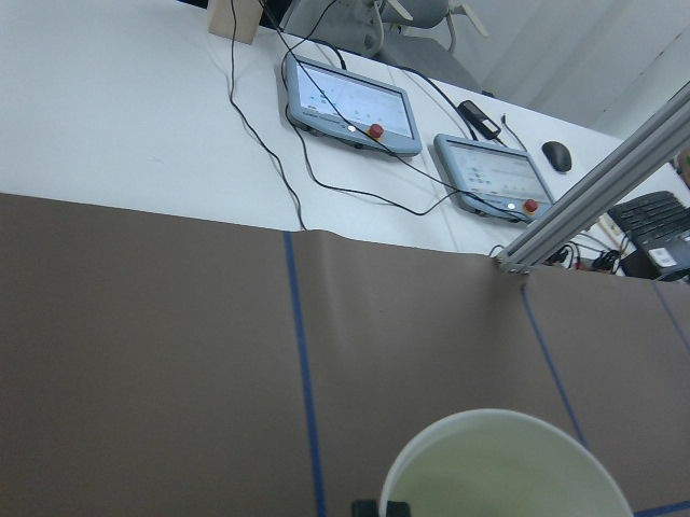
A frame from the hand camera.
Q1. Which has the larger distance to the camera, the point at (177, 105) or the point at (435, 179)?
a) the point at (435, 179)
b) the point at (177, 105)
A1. a)

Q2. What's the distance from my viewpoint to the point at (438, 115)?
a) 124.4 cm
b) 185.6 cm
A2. a)

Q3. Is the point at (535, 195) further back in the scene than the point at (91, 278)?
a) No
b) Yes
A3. b)

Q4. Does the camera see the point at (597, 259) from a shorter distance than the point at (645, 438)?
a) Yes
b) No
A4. b)

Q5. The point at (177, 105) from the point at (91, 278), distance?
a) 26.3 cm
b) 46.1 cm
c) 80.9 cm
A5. b)

